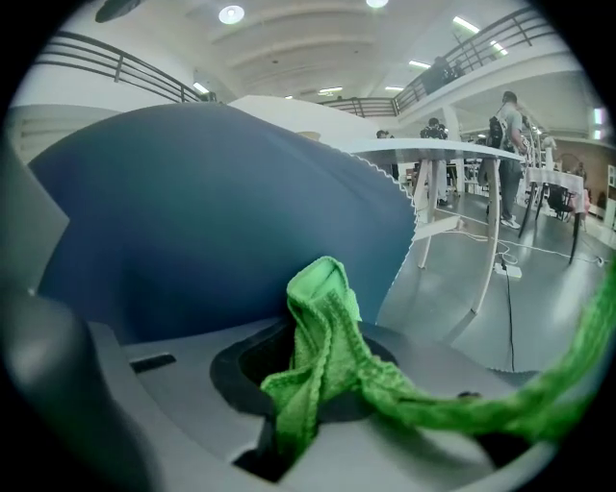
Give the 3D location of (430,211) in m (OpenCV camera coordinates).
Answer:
(0.744, -0.190, 0.703)

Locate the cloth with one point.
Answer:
[325,350]

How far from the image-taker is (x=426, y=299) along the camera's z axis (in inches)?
25.75

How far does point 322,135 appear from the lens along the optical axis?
9.147 ft

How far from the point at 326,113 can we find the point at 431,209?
3.368 m

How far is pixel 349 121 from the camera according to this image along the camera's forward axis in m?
2.727

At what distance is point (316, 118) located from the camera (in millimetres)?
2636

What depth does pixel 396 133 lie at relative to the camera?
11.646 feet

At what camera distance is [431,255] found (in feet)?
3.142

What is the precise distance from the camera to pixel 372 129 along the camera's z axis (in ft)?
9.304

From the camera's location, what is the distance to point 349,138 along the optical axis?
286.8cm

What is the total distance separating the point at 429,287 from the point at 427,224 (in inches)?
18.50

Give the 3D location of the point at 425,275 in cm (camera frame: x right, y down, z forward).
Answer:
(80.6, 21.7, 80.7)
